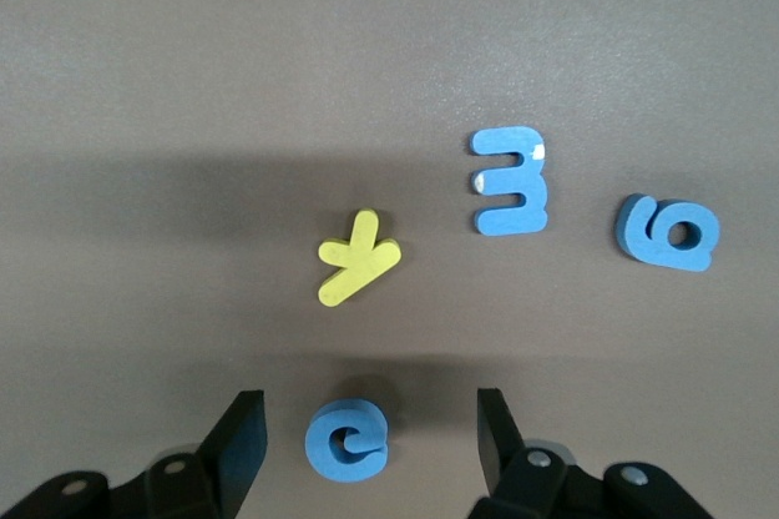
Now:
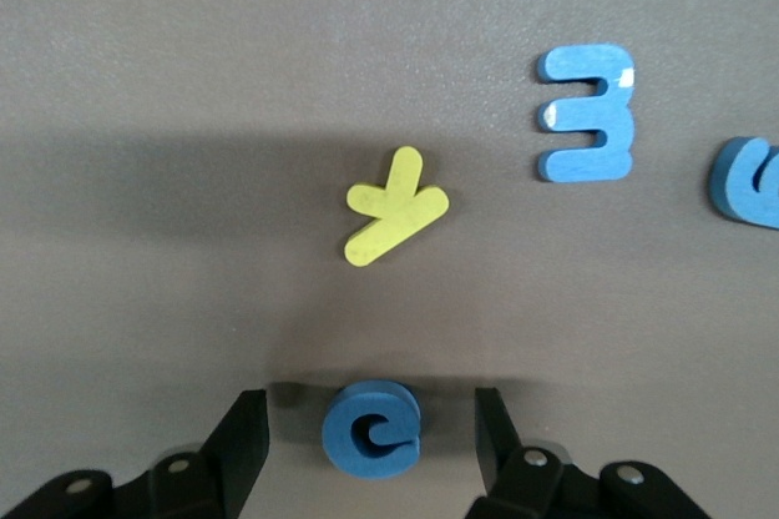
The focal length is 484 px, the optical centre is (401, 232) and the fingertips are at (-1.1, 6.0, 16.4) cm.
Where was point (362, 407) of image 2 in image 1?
[338, 421]
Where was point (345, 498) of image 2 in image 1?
[327, 498]
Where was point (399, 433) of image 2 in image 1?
[369, 442]
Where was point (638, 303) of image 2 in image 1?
[564, 329]
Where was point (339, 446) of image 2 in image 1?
[320, 454]
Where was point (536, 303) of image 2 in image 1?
[479, 331]
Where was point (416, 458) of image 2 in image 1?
[385, 462]
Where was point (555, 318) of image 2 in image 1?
[496, 343]
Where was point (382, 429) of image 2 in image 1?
[354, 439]
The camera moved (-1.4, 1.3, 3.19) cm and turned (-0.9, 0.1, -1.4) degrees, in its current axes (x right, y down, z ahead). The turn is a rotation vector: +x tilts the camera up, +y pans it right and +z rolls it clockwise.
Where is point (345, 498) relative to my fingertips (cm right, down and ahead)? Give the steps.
Match in image 1: (327, 498)
Lens distortion: small
Without the rotation = (327, 498) rotated by (0.9, -0.1, 1.4) degrees = (320, 486)
Shift in x = 320 - 345 = -25 px
Pixels from centre = 320 - 401 = -81 px
Depth = (focal length × move right - pixels from centre × move ahead) / shift = (484 × (-1.4) - (-81) × 3.19) / (-25) = (-677.6 - (-258.39)) / (-25) = -419.21 / (-25) = 16.8 cm
Right of the camera = (x - centre x) × depth / focal length = (345 - 401) × 16.8 / 484 = -1.9 cm
Down from the camera = (y - centre y) × depth / focal length = (498 - 232) × 16.8 / 484 = 9.2 cm
Offset = (right, down, depth) - fingertips = (-1.9, 9.2, 16.8) - (-1.1, 6.0, 16.4) = (-0.8, 3.2, 0.4) cm
Between the fingers? no
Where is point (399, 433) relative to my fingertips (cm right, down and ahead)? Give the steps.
Match in image 1: (369, 442)
Lens distortion: small
Without the rotation = (369, 442) rotated by (0.9, -0.1, 1.4) degrees = (363, 432)
Shift in x = 363 - 399 = -36 px
Pixels from centre = 363 - 401 = -38 px
Depth = (focal length × move right - pixels from centre × move ahead) / shift = (484 × (-1.4) - (-38) × 3.19) / (-36) = (-677.6 - (-121.22)) / (-36) = -556.38 / (-36) = 15.5 cm
Right of the camera = (x - centre x) × depth / focal length = (399 - 401) × 15.5 / 484 = -0.1 cm
Down from the camera = (y - centre y) × depth / focal length = (433 - 232) × 15.5 / 484 = 6.4 cm
Offset = (right, down, depth) - fingertips = (-0.1, 6.4, 15.5) - (-1.1, 6.0, 16.4) = (1.0, 0.4, -0.9) cm
Between the fingers? yes
